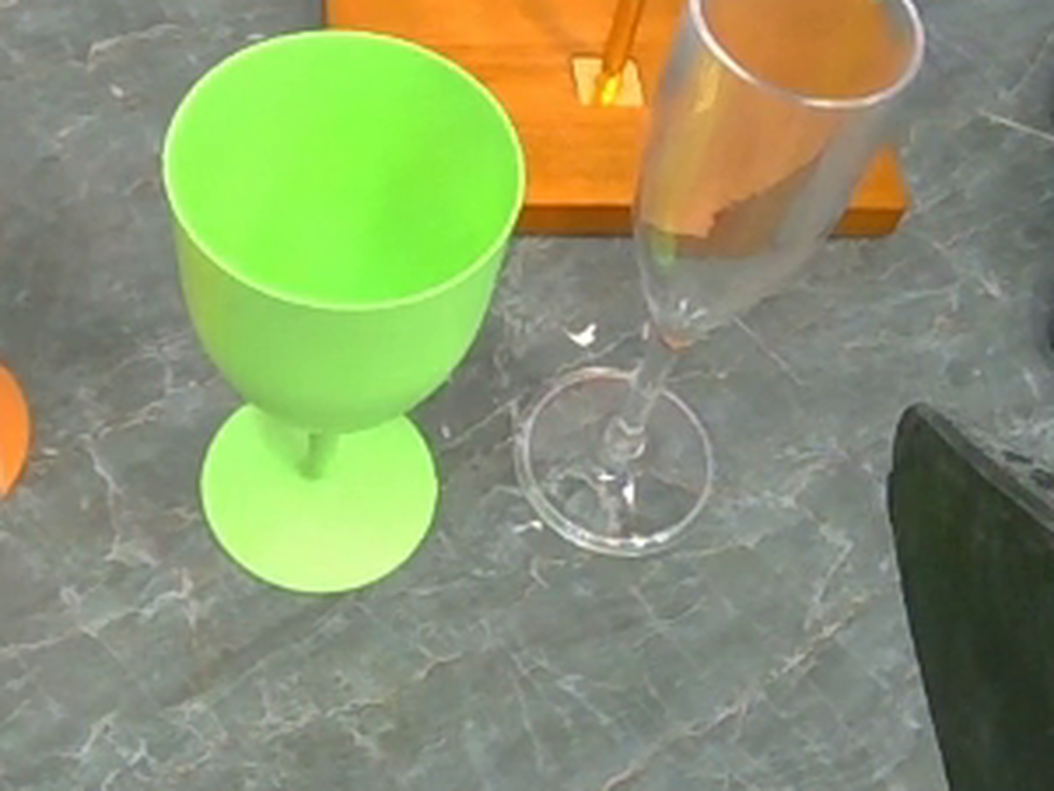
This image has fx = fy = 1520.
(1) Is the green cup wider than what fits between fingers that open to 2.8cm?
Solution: Yes
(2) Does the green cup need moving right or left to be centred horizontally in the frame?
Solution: Right
